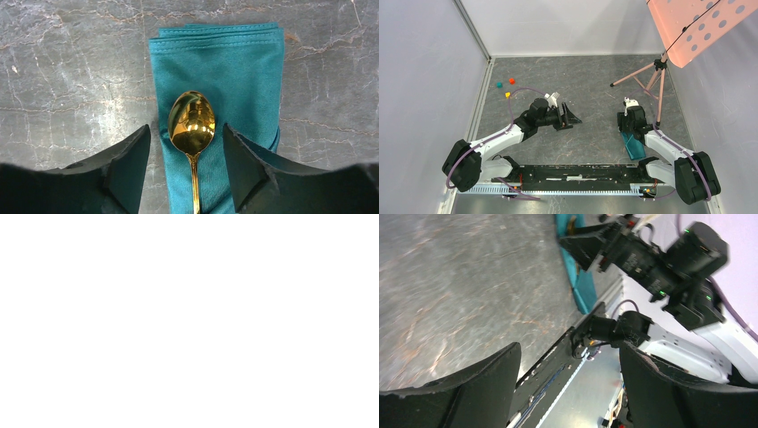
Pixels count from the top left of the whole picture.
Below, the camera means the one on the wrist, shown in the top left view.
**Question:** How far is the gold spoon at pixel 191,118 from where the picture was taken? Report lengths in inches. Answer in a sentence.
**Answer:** Measured from the camera, the gold spoon at pixel 191,118 is 5.3 inches away.

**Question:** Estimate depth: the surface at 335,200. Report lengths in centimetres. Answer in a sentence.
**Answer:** The distance between the lens and the surface at 335,200 is 4.1 centimetres.

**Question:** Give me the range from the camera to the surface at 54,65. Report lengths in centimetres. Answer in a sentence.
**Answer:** From where the picture was taken, the surface at 54,65 is about 15.2 centimetres away.

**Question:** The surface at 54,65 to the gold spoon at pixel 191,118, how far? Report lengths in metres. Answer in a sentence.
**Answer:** The vector from the surface at 54,65 to the gold spoon at pixel 191,118 has a length of 0.117 metres.

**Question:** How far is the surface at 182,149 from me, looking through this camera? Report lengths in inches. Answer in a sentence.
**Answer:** In this image, the depth of the surface at 182,149 is roughly 5.6 inches.

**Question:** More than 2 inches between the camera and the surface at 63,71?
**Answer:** yes

